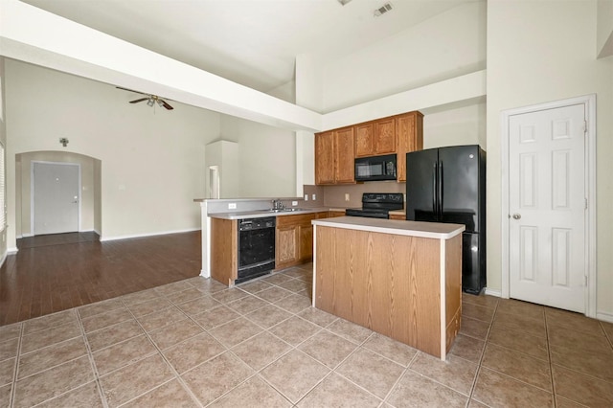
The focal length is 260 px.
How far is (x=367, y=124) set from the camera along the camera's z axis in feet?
14.6

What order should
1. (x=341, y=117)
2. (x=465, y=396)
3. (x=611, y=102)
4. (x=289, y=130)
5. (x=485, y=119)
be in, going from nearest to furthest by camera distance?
(x=465, y=396)
(x=611, y=102)
(x=485, y=119)
(x=341, y=117)
(x=289, y=130)

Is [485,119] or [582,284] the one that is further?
[485,119]

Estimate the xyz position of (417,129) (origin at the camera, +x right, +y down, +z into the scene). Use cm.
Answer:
(168, -113, 391)

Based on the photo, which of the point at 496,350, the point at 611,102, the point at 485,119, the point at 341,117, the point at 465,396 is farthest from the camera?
the point at 341,117

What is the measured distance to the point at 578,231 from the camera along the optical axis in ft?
8.45

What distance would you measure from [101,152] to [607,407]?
345 inches

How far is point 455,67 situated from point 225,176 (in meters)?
6.34

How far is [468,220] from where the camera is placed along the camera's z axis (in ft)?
10.0

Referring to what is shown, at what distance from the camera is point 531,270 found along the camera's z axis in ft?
9.34

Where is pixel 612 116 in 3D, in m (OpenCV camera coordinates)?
(2.85, -0.82, 2.40)

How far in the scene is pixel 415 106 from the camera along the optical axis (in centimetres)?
387

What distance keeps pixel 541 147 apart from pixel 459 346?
230cm

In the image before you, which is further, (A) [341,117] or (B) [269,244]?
(A) [341,117]

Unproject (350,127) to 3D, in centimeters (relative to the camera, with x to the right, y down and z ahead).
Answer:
(80, -139, 471)

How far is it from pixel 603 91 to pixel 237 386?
4020 millimetres

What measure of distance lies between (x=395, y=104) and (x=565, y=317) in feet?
10.9

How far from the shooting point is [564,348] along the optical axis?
6.55ft

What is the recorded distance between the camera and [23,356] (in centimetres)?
190

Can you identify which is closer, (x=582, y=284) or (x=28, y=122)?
(x=582, y=284)

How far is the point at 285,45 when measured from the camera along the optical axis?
4.57 m

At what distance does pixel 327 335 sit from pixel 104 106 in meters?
7.66

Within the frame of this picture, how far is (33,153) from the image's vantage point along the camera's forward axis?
6902 mm
